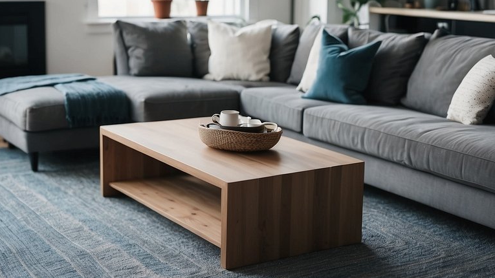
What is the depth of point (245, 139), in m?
3.230
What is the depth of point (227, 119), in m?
3.293
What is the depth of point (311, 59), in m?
4.621
